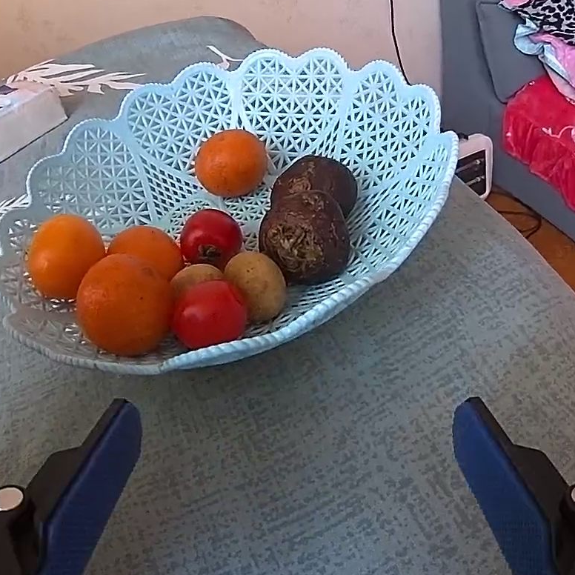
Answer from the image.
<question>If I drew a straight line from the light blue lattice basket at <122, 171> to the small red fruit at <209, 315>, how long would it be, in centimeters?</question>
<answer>14.5 cm</answer>
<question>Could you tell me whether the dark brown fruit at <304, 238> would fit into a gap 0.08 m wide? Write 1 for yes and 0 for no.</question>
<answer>1</answer>
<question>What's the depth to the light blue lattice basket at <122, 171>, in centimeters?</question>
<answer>25.4 cm</answer>
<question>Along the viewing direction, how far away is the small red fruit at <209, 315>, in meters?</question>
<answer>0.156 m</answer>
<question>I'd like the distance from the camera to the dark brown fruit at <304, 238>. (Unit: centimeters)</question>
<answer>17.7 cm</answer>
